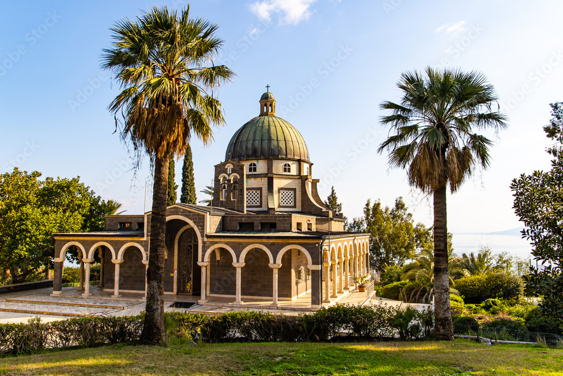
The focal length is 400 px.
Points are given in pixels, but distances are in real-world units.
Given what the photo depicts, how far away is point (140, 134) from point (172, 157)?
1423mm

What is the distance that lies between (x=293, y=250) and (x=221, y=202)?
8.48m

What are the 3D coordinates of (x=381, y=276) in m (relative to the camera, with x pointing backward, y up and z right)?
(-38.82, -8.38, 9.52)

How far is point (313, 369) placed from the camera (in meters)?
8.73

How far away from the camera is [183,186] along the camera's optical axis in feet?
136

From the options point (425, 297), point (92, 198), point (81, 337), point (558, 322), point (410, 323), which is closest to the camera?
point (558, 322)

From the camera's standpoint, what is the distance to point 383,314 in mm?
13898

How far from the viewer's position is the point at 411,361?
9.62 metres

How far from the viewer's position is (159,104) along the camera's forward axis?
12.6 metres

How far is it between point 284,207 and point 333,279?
819cm

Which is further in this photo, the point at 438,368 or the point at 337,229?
the point at 337,229

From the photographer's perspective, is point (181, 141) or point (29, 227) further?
point (29, 227)

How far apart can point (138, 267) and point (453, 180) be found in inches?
794

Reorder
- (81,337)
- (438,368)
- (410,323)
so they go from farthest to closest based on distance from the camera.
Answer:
(410,323)
(81,337)
(438,368)

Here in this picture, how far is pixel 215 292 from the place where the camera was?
81.5 ft

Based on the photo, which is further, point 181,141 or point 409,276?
point 409,276

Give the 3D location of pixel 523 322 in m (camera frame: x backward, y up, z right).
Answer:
(-16.62, -5.40, 9.73)

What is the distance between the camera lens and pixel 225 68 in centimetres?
1351

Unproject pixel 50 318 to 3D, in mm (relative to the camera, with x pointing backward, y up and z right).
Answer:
(-19786, -6416, -11386)

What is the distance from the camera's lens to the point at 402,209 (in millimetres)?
45198

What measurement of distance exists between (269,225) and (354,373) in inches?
671

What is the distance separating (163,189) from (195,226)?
1165 cm

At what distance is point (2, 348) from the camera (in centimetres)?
1109
